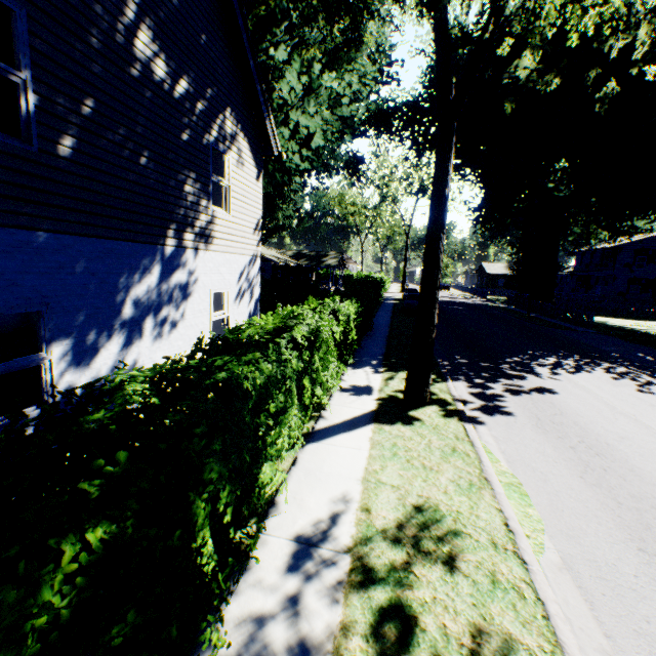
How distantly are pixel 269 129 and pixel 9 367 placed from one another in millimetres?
8967

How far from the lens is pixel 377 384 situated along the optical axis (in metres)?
9.35

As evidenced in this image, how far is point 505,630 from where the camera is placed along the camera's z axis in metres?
3.00

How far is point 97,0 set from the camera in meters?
4.77

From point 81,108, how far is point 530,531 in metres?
8.54

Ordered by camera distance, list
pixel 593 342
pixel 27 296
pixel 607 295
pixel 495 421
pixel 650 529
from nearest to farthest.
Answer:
1. pixel 27 296
2. pixel 650 529
3. pixel 495 421
4. pixel 593 342
5. pixel 607 295

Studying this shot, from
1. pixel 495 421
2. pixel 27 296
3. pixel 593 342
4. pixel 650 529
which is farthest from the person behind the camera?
pixel 593 342

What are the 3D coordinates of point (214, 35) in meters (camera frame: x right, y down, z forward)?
(-2.60, -6.72, 7.53)

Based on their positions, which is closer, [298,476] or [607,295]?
[298,476]

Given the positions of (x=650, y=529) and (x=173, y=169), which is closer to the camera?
(x=650, y=529)

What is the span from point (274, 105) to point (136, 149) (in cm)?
1036

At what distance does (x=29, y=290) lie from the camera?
4.25 metres

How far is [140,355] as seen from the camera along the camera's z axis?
6.25m

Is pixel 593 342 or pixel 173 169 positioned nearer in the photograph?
pixel 173 169

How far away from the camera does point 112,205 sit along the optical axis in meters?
5.32

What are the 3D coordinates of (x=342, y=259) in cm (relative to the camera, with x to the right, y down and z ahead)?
(240, -1101, 5300)

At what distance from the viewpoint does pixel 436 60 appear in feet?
24.3

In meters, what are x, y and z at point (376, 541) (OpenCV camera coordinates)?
(0.58, 2.54, 3.90)

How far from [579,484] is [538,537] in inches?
73.4

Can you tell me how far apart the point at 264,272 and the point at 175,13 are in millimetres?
31861

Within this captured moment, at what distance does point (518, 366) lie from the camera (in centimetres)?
1270

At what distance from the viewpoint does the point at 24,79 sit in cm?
397

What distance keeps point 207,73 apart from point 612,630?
11098 mm
